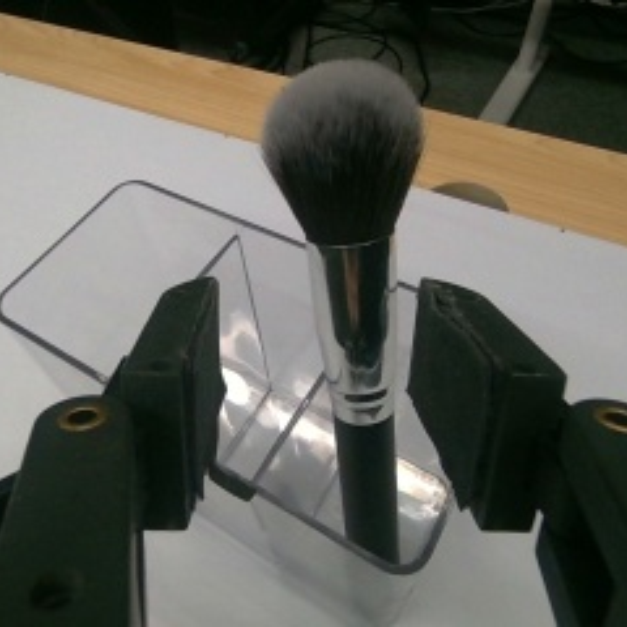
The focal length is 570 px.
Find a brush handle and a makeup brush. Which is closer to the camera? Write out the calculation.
Brush handle: pixel (364, 440), depth ≈ 15.3 cm
Makeup brush: pixel (340, 129), depth ≈ 11.2 cm
Depths: 11.2 < 15.3
Closer: makeup brush
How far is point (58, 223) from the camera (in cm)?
32.6
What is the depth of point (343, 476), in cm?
16.4
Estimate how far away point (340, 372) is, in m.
0.14
